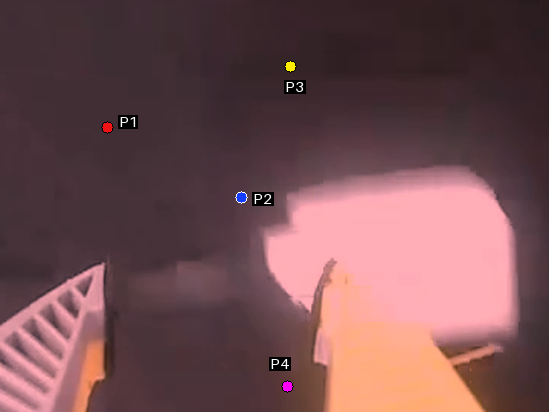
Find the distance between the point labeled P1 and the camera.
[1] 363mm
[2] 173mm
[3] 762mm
2
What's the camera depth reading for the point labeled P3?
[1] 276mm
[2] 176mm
2
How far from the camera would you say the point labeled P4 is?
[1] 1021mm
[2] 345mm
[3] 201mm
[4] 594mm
3
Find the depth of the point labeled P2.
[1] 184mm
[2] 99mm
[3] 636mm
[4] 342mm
1
